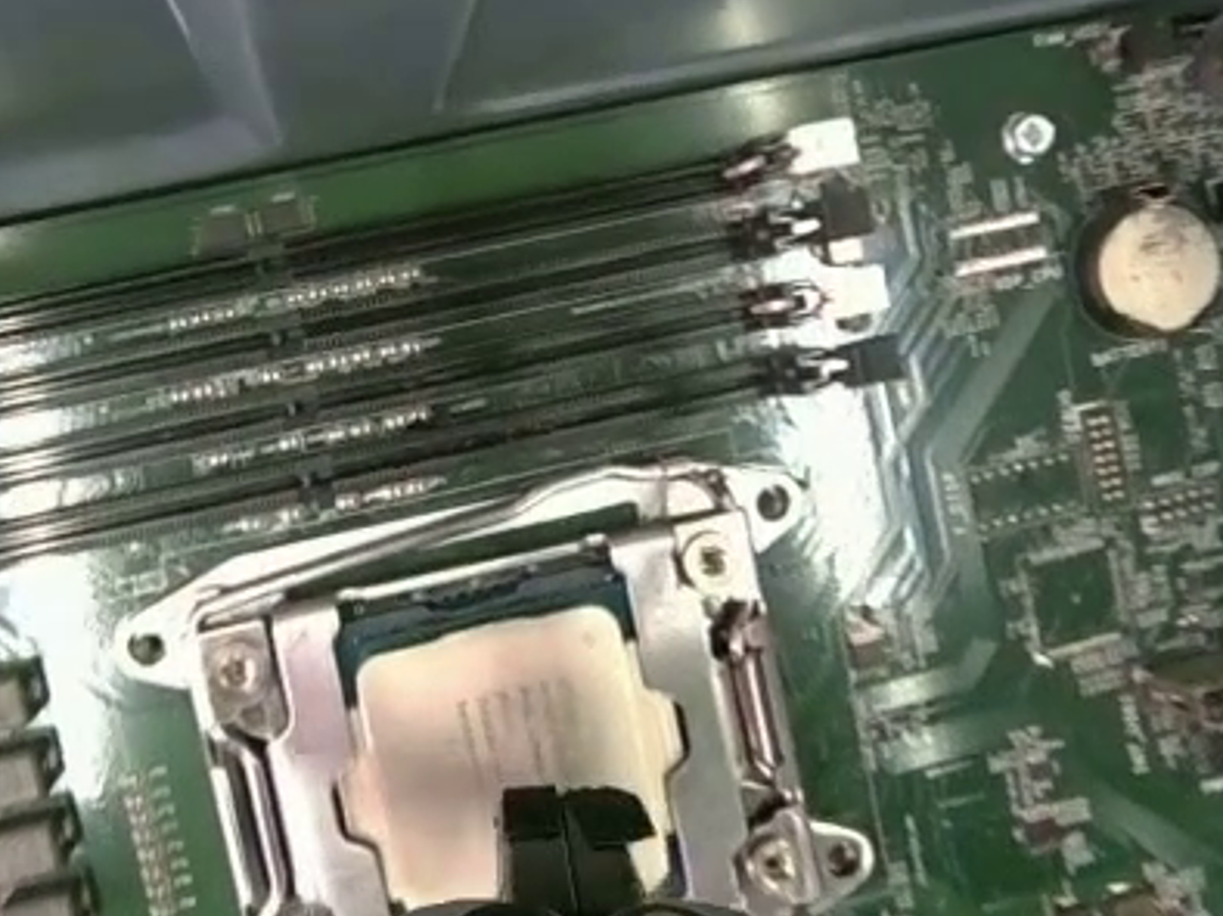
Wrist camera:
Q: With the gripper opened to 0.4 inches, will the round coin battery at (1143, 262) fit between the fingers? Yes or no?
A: No.
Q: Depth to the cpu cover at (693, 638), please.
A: 7.0 inches.
